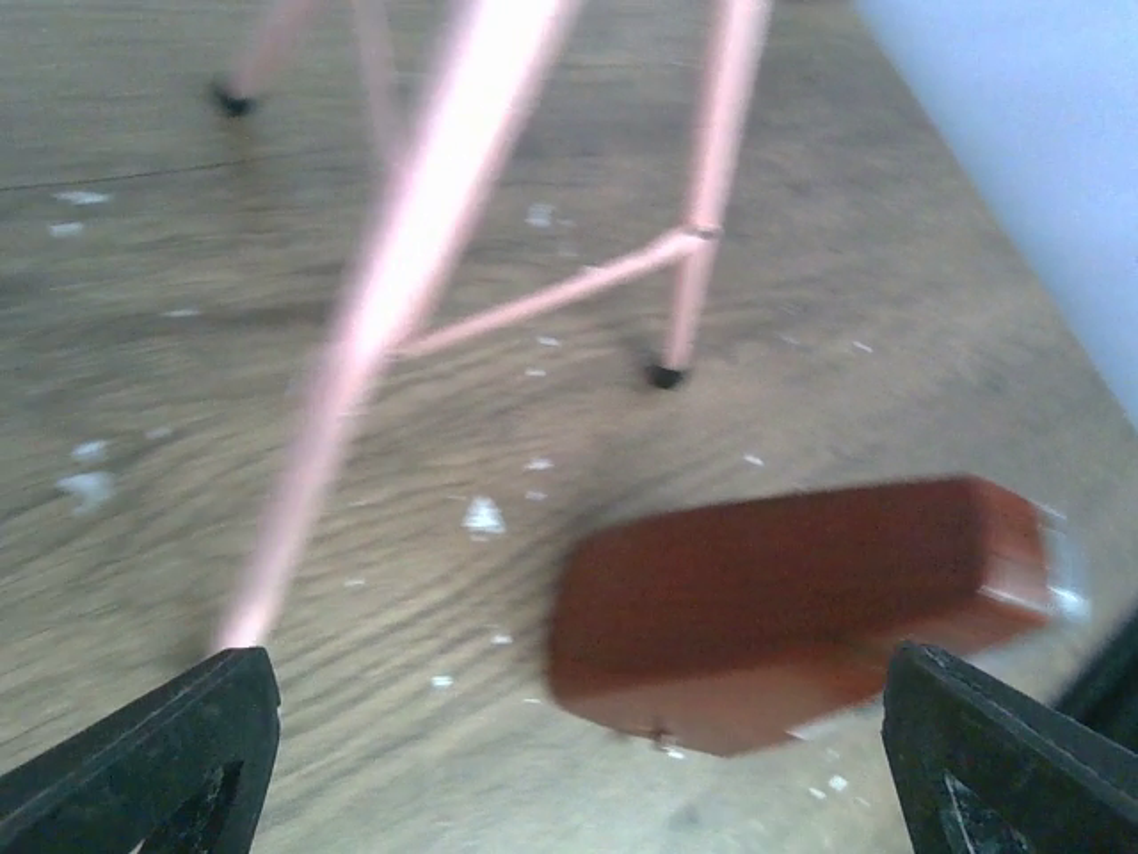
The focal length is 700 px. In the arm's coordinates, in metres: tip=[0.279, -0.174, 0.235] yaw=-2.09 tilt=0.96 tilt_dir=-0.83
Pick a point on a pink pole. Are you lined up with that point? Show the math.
Pink pole: pixel (500, 52)
Where the gripper would land, going straight down: (360, 745)
Offset right in the image: about -0.019 m (measured in the arm's xy plane; from this camera angle, the point appears right of the landing spot)
Offset up in the image: about 0.114 m
Image right, in the arm's axes = (cos(yaw), sin(yaw)) = (cos(-2.09), sin(-2.09)) = (-0.496, -0.868)
Image up, in the arm's axes = (-sin(yaw), cos(yaw)) = (0.868, -0.496)
Move = offset right * image right + offset up * image up = -0.019 * (-0.496, -0.868) + 0.114 * (0.868, -0.496) = (0.108, -0.040) m
New position = tip + move = (0.279, -0.174) + (0.108, -0.040) = (0.387, -0.214) m
Length of the move = sqrt(0.108^2 + (-0.040)^2) = 0.115 m
Lined up (within 0.02 m)? 0.115 >= 0.02, so no
